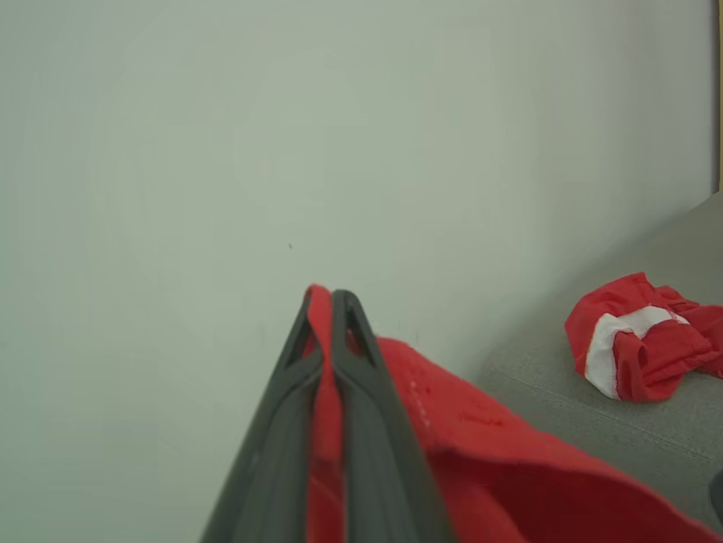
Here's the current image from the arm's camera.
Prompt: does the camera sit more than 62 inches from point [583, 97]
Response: No

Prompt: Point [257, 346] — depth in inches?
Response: Around 23.2 inches

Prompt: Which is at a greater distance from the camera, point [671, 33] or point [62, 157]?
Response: Point [671, 33]

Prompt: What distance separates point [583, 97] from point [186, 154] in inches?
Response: Around 33.2 inches

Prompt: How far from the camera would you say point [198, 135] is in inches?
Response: Around 20.2 inches

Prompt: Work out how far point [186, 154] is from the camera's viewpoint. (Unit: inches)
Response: Around 20.0 inches

